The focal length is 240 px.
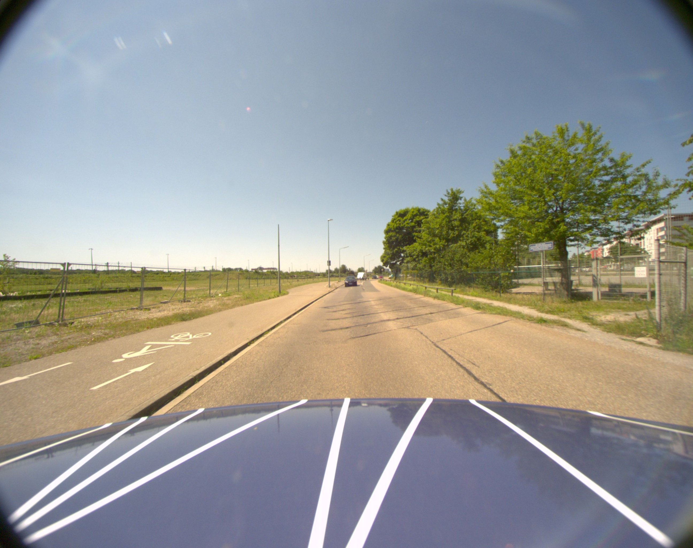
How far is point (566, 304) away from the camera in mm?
11109

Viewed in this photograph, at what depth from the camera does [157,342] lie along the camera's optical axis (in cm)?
602

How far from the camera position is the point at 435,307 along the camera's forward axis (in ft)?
37.8

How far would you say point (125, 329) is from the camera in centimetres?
737

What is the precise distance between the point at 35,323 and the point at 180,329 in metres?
6.39

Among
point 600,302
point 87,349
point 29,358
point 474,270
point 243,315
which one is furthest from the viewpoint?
point 474,270

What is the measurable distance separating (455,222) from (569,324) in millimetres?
23520

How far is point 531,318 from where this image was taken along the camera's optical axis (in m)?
8.79

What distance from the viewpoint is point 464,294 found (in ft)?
56.6

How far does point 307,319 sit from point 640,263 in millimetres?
13820

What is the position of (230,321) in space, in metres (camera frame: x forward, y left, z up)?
(8.72, 4.22, -1.61)

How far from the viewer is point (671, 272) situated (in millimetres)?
5526

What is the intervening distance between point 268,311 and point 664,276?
40.0 ft

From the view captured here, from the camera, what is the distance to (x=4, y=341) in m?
6.49

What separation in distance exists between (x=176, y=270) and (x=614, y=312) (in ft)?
67.0

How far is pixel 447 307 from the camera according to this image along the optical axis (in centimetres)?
1157

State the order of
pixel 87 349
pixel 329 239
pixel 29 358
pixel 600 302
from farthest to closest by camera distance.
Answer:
pixel 329 239 > pixel 600 302 > pixel 87 349 > pixel 29 358

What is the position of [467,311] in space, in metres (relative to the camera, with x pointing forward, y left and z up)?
(10.03, -4.92, -1.43)

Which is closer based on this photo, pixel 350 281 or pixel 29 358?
pixel 29 358

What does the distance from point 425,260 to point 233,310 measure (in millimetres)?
27091

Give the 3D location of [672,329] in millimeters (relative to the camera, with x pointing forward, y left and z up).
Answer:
(4999, -6677, -1086)

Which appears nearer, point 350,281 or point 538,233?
point 538,233
